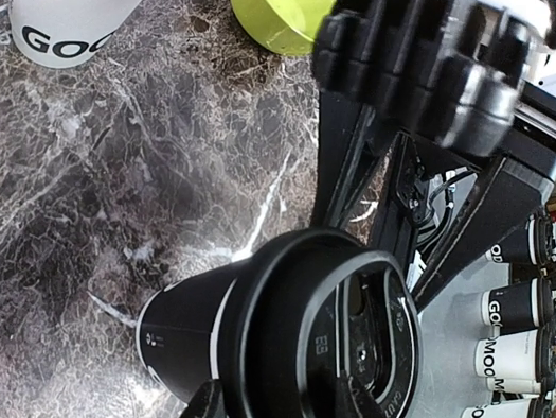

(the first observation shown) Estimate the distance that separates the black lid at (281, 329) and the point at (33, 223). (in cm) 13.6
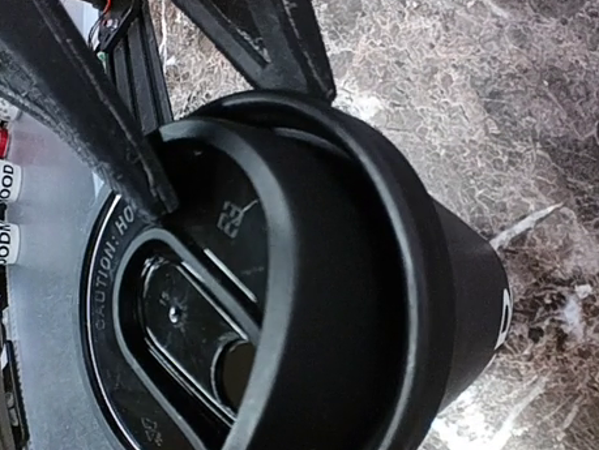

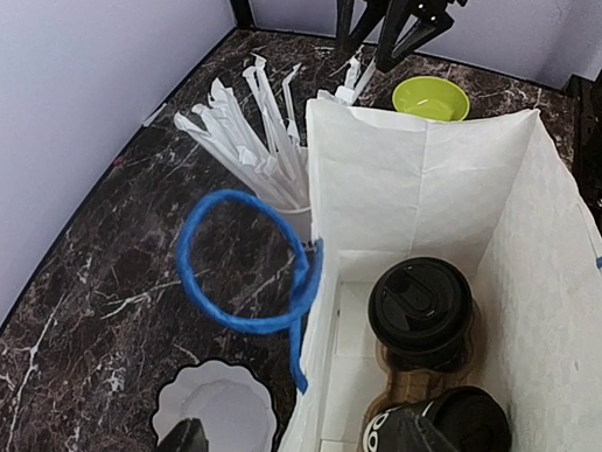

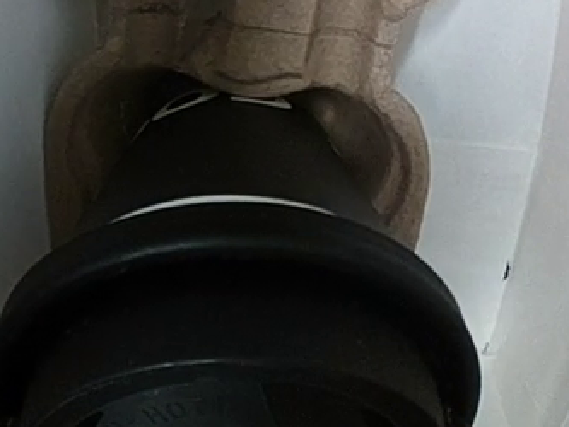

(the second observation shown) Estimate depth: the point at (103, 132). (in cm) 6.1
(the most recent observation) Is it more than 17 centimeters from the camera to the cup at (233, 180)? no
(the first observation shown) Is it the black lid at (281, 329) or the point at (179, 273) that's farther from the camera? point at (179, 273)
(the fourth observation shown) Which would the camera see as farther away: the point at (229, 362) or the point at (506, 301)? point at (506, 301)
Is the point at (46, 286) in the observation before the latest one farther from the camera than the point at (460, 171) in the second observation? yes
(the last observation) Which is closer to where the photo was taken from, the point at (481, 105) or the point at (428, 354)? point at (428, 354)
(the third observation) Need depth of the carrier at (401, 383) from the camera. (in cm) 35.9
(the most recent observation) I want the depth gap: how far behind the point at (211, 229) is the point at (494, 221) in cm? 13.2
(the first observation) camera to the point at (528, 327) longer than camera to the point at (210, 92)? yes
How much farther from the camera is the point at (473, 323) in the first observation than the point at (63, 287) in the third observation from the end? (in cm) 8.9
